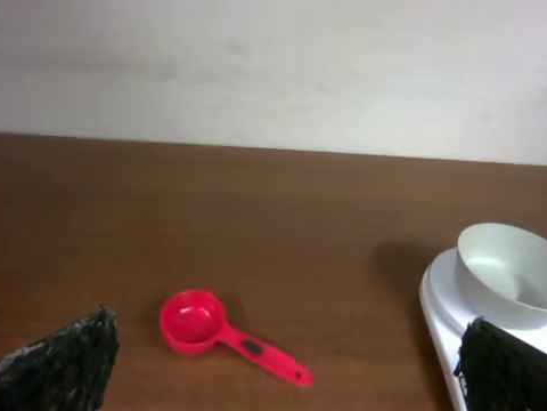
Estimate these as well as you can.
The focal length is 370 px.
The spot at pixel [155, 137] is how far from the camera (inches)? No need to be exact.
27
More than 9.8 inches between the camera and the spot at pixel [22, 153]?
yes
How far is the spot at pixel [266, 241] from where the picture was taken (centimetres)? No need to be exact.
48
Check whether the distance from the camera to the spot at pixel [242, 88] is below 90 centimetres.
yes
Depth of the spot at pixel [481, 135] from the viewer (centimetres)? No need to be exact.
67
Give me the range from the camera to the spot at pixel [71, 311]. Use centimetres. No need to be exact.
38
